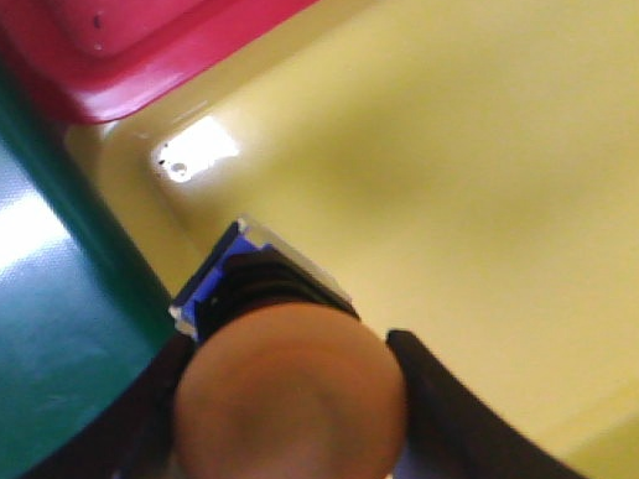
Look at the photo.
- distance from camera to point <538, 16>: 24.6 cm
- point <176, 474> → point <24, 27> length: 17.4 cm
- further back: point <128, 99> or point <431, 130>: point <431, 130>
